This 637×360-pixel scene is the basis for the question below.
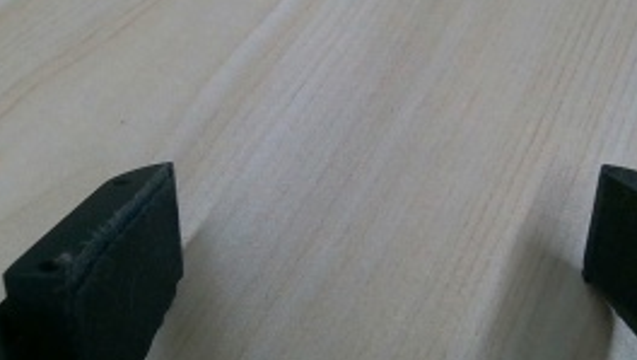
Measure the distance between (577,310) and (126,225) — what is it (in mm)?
82

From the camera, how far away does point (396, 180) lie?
11.2cm

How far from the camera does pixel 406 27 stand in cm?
13.1

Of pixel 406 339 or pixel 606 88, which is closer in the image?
pixel 406 339

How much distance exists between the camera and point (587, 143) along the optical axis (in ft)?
0.38

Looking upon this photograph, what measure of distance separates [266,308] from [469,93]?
0.07m

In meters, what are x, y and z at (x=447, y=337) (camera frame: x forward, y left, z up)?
(0.098, -0.024, -0.029)

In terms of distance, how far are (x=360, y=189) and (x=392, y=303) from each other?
2.5cm

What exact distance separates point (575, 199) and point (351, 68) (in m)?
0.06

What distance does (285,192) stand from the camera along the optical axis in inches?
4.40

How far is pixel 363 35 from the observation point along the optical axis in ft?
0.43

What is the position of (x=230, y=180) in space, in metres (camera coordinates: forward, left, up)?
(0.113, 0.019, 0.000)

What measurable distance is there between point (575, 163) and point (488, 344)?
45mm

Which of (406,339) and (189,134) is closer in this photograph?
(406,339)

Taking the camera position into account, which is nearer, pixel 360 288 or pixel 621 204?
pixel 621 204

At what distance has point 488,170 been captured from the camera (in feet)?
0.37

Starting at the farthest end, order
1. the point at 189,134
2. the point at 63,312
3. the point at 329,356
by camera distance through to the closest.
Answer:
1. the point at 189,134
2. the point at 329,356
3. the point at 63,312

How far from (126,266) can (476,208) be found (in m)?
0.07

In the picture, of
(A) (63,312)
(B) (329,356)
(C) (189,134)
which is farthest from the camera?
(C) (189,134)

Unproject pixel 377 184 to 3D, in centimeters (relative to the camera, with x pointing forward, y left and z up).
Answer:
(11.2, -1.3, -0.1)

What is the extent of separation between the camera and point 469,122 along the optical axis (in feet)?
0.39

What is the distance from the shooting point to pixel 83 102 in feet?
0.40

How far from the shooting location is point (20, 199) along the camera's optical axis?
113 mm
